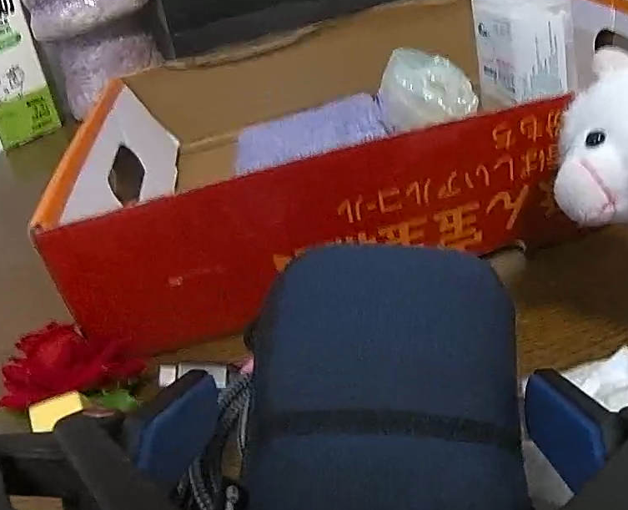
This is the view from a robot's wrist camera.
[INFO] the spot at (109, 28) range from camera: 55.5 centimeters
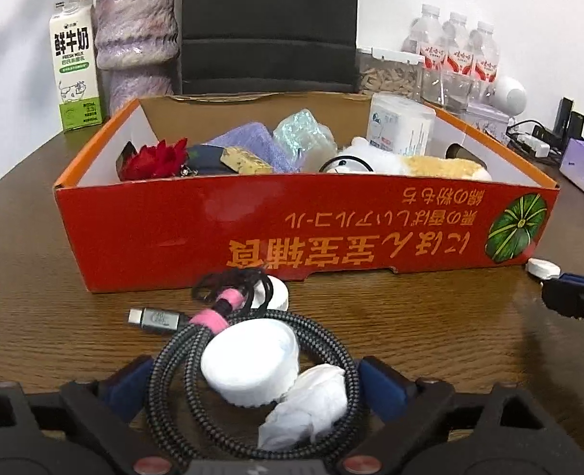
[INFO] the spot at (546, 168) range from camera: 51.6 centimeters
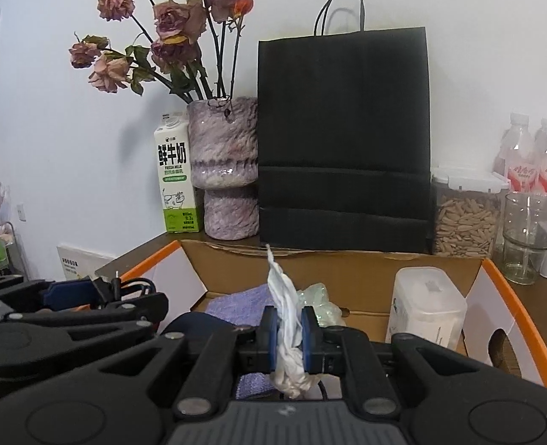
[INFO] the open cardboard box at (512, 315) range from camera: 17.4 centimeters
